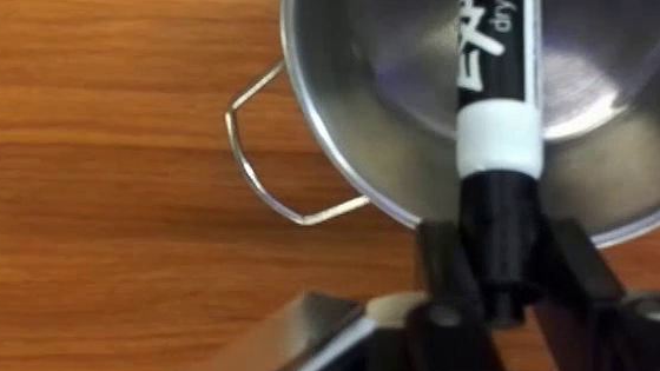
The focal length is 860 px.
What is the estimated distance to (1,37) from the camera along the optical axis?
0.797ft

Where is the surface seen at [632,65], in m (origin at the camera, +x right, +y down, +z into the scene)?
(0.073, -0.029, 0.206)

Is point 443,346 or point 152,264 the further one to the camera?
point 152,264

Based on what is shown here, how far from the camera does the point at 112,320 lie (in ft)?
0.863

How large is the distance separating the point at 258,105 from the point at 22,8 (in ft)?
0.228

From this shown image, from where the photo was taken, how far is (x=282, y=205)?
0.245m

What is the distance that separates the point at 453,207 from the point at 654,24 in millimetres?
67

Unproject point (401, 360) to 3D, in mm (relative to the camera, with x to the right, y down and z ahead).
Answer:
(10, 25, 121)

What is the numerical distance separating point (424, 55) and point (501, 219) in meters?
0.072

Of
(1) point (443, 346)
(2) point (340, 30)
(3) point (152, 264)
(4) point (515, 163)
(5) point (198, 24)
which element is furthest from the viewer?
(3) point (152, 264)

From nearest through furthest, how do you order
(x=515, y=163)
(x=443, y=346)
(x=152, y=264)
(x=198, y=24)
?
(x=443, y=346), (x=515, y=163), (x=198, y=24), (x=152, y=264)

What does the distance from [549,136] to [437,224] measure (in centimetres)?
6.7

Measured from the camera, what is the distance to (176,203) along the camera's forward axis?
0.250 meters

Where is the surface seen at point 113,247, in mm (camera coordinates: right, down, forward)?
(-63, 18, 256)

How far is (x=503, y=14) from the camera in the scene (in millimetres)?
171

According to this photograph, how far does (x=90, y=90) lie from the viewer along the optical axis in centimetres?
24.4

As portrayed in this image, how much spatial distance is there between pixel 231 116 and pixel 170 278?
0.054 m

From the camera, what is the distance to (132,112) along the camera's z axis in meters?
0.244

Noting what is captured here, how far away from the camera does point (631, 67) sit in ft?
0.678

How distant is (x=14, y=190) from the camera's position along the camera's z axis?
25.5 centimetres

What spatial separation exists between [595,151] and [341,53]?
0.065 metres

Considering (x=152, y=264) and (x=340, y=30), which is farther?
(x=152, y=264)

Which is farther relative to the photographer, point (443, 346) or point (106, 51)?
point (106, 51)
